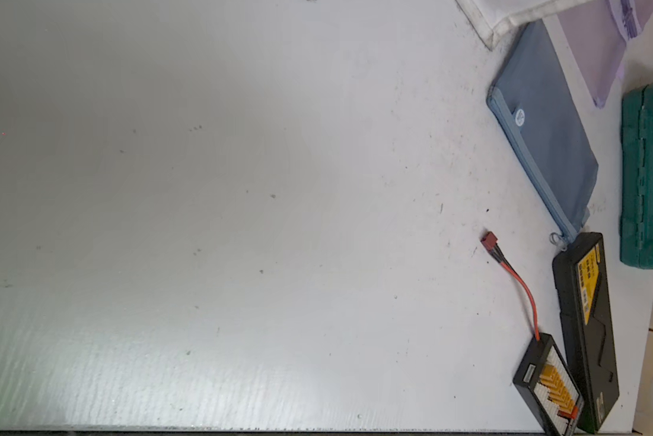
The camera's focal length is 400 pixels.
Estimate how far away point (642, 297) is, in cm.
67.6
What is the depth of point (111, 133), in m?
0.20
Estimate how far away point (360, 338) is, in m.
0.30
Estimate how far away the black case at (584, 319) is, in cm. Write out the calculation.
True span ≈ 24.9 cm
Edges: (577, 237), (595, 431)
Apparent span = √((595 − 577)² + (431 − 237)²) = 195 px
Distance = focal length × true span ÷ apparent span = 400 × 24.9 ÷ 195 = 51.1 cm
